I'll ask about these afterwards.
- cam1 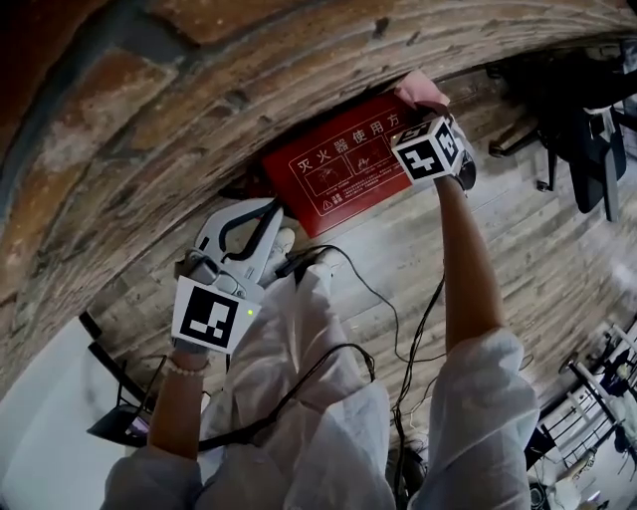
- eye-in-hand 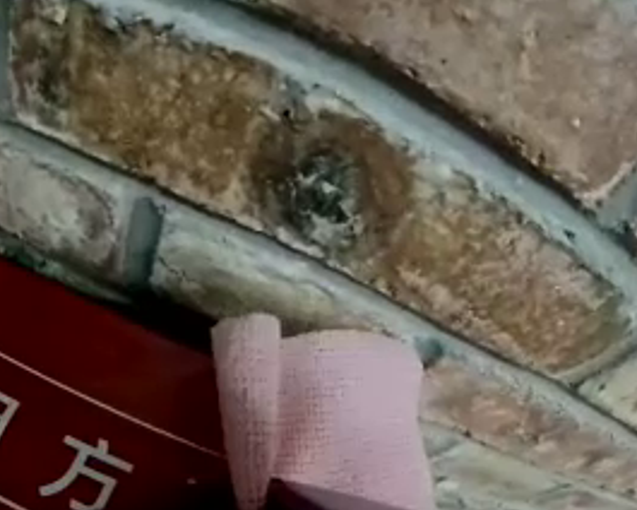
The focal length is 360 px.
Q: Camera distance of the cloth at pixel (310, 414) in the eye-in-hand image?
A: about 4.3 inches
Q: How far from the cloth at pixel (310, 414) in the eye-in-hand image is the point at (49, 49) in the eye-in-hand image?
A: about 5.5 inches
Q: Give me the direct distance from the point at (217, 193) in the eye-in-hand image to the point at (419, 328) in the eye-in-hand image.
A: about 3.4 inches
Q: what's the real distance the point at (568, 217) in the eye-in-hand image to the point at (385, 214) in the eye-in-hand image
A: about 2.1 inches
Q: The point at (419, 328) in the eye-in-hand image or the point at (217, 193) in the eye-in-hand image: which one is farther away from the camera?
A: the point at (419, 328) in the eye-in-hand image
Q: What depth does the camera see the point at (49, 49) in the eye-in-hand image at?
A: about 3.3 inches
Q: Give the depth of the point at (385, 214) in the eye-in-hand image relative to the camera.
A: about 4.2 inches
